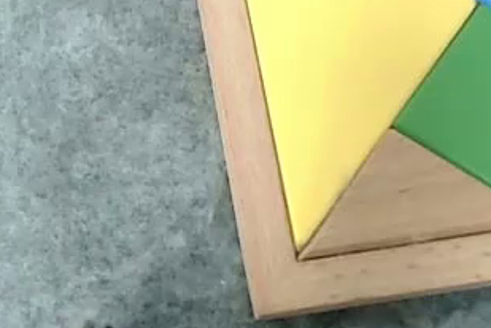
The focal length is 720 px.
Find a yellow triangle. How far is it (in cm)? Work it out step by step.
Position in the image: (351, 21)
Endpoints: (258, 53), (470, 11)
Apparent size = √((470 − 258)² + (53 − 11)²) = 216 px
Physical size ≈ 4.6 cm
Distance = focal length × physical size ÷ apparent size = 720 × 4.6 ÷ 216 = 15.3 cm
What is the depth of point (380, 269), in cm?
14.4
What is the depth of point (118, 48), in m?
0.17
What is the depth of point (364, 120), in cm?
15.1
